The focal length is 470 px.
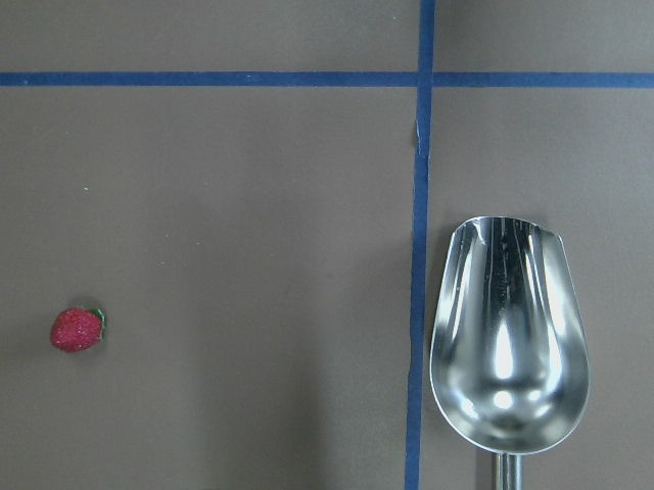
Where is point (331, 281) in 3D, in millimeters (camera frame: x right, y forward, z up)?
(2, 338, -27)

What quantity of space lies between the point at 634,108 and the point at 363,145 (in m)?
0.186

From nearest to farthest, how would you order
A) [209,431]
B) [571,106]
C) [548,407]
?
1. [548,407]
2. [571,106]
3. [209,431]

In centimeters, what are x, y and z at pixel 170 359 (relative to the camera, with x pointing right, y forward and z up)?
(-11.6, 34.7, -8.6)

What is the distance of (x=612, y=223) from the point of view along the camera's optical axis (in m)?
0.326

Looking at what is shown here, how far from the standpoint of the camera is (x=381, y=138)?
0.331 meters

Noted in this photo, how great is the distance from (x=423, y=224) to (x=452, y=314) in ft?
0.215

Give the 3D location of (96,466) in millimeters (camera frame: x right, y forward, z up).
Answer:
(-174, 353, -167)

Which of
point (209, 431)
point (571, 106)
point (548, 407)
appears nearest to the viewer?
point (548, 407)

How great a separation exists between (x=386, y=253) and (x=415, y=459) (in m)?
0.150

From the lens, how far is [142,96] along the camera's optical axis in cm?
33.9

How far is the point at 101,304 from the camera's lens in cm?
34.8

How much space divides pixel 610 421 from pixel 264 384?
0.247 metres

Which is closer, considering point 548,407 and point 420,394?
point 548,407

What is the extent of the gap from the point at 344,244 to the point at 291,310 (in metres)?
0.061

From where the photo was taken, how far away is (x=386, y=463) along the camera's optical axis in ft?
1.121

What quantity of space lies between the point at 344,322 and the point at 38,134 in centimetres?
26.2

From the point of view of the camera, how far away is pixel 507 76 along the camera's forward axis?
1.066 ft

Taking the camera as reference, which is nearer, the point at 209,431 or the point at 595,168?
the point at 595,168

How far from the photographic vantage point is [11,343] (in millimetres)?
352

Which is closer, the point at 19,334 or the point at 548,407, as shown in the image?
the point at 548,407

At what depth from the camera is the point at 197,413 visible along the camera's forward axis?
348mm

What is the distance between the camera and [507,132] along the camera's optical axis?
0.327 metres
